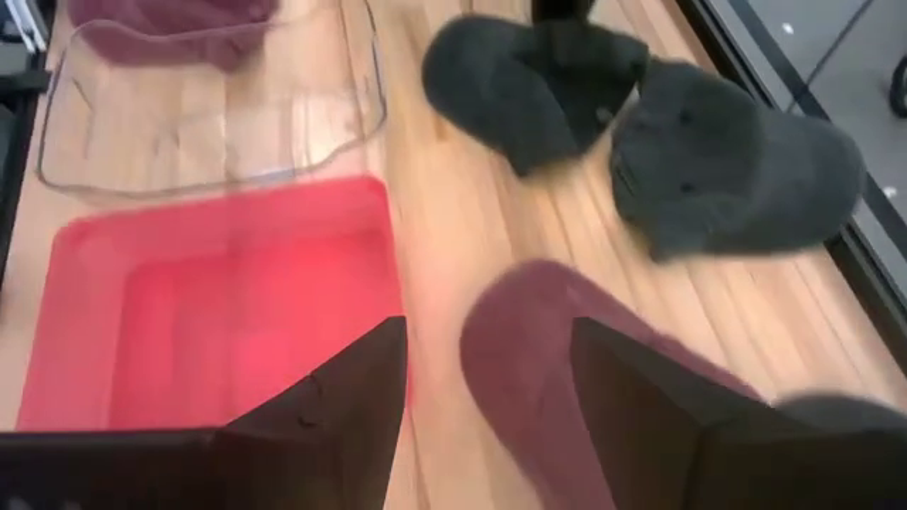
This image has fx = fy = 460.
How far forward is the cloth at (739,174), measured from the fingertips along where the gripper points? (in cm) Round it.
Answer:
About 29 cm
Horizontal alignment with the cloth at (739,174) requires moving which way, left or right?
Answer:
Right
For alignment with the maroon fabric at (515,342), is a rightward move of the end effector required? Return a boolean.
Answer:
True
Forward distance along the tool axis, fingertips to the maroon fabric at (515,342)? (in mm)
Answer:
About 200 mm
